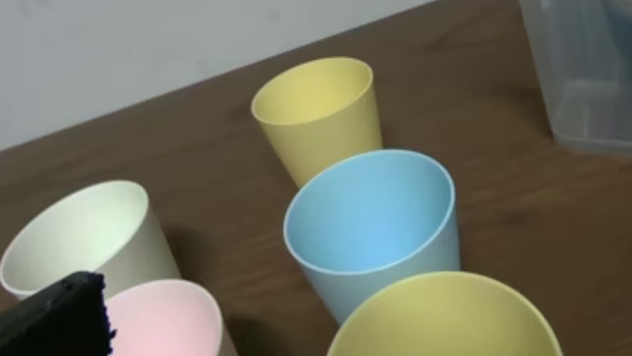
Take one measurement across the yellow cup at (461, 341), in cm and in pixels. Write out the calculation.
True size ≈ 7.6 cm
Opposite edges: (333, 341), (557, 341)
Size in pixels = 557 − 333 = 224 px
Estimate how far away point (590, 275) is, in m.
0.30
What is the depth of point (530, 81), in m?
0.47
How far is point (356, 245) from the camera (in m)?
0.31
